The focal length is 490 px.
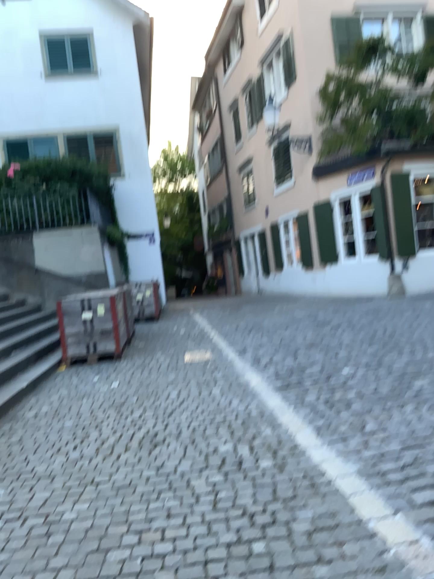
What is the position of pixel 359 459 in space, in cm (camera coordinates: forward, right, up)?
(291, 86, -105)

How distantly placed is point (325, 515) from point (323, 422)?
4.04 feet

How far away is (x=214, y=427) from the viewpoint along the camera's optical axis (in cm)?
378

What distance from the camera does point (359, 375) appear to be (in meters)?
4.57

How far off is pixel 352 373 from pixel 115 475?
255 centimetres

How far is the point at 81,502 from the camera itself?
9.02 feet

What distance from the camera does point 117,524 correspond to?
2.47m

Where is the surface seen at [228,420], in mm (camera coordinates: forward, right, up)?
(3898, 99, -1098)

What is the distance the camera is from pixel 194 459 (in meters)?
3.21

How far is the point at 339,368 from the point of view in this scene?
491 cm

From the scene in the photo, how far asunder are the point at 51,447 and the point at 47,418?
32.0 inches

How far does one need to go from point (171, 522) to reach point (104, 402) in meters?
2.42

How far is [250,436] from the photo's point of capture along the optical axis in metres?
3.51

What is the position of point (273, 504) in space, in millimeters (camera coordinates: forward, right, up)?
(2525, 298, -1145)

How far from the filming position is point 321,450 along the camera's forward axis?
312 centimetres

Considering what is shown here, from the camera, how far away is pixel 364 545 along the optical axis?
6.91 ft
